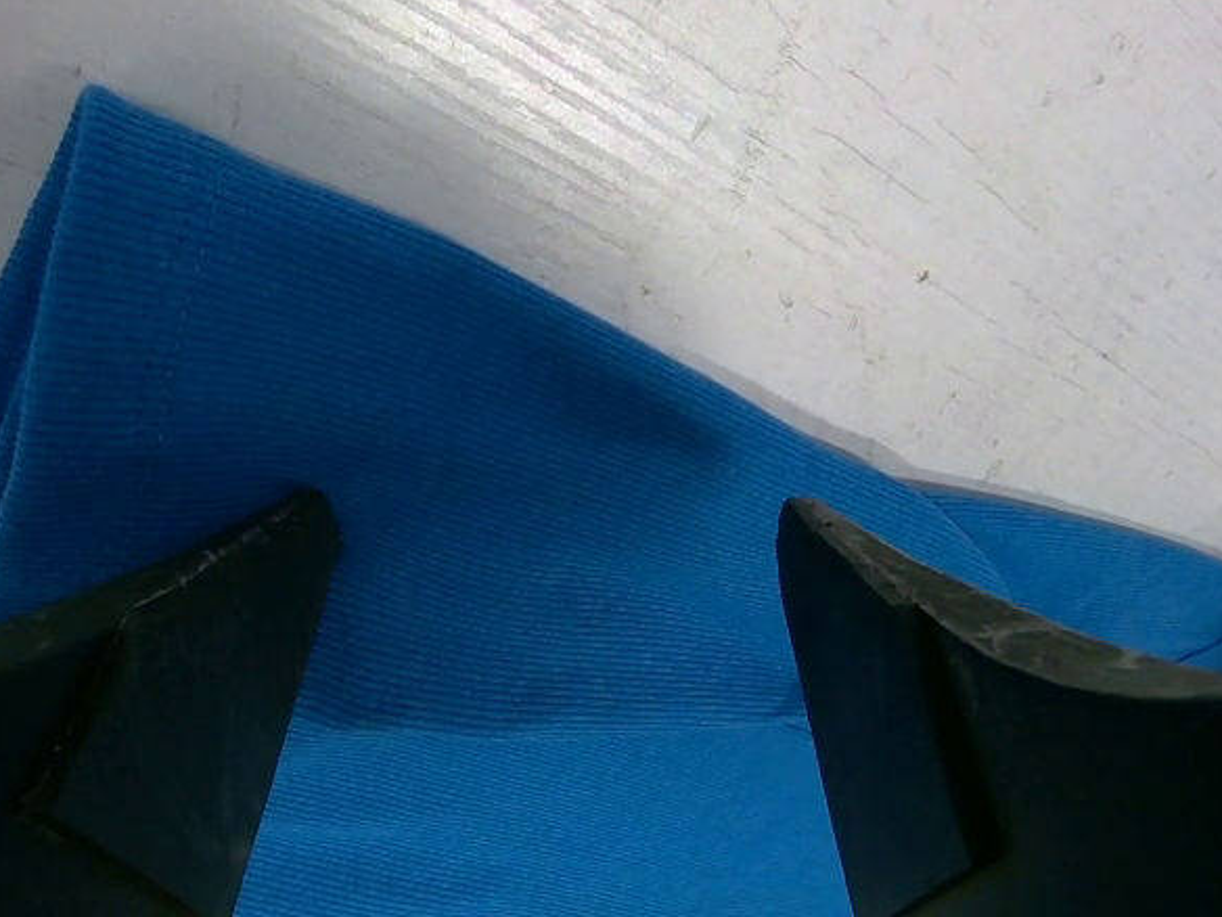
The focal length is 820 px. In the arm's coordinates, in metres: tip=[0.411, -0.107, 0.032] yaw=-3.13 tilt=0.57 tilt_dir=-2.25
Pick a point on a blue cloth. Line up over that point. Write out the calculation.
Blue cloth: pixel (549, 723)
Where the gripper would land: (531, 488)
Gap right in the image ≈ -0.001 m
Gap up in the image ≈ -0.056 m
Image right, in the arm's axes = (cos(yaw), sin(yaw)) = (cos(-3.13), sin(-3.13)) = (-1.000, -0.012)
Image up, in the arm's axes = (-sin(yaw), cos(yaw)) = (0.012, -1.000)
Move = gap right × image right + gap up × image up = -0.001 × (-1.000, -0.012) + (-0.056) × (0.012, -1.000) = (0.000, 0.056) m
Target = tip + move = (0.411, -0.107) + (0.000, 0.056) = (0.411, -0.051) m
Length of the move = √(0.000² + 0.056²) = 0.056 m
Lined up before the move (within 0.02 m)? 0.056 ≥ 0.02, so no
